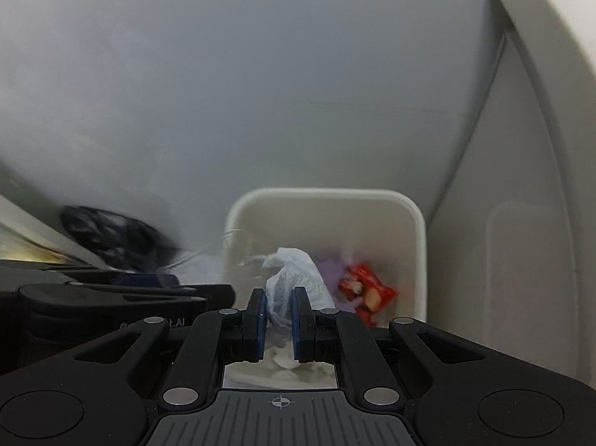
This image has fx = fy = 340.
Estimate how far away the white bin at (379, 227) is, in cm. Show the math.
True size ≈ 18.7 cm
Edges: (223, 250), (425, 256)
Apparent size = √((425 - 223)² + (256 - 250)²) = 202 px
Depth = focal length · true size / apparent size = 340 · 18.7 / 202 = 31.5 cm
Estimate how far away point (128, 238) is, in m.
0.648
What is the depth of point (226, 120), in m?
0.320
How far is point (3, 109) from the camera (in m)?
0.334
